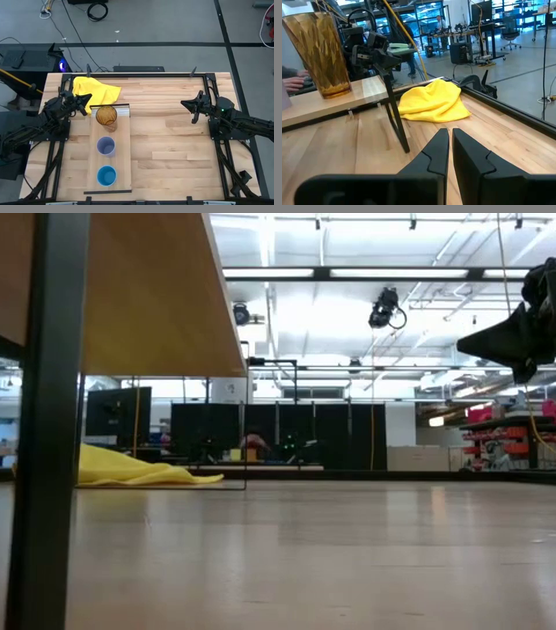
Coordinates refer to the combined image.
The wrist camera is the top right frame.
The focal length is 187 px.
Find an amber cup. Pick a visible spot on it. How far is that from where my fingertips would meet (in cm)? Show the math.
Where the fingertips would meet: pixel (452, 134), depth ≈ 10.9 cm
Amber cup: pixel (318, 54), depth ≈ 34.3 cm
Forward = object depth − fingertip depth = 34.3 − 10.9 = 23.4 cm
Right of the fingertips ≈ -22.6 cm
Down from the fingertips ≈ -11.0 cm
Total distance = √(forward² + right² + down²) = √(23.4² + (-22.6)² + (-11.0)²) = 34.3 cm
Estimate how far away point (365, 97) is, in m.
0.343
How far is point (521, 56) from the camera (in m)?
4.653
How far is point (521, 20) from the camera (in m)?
4.863
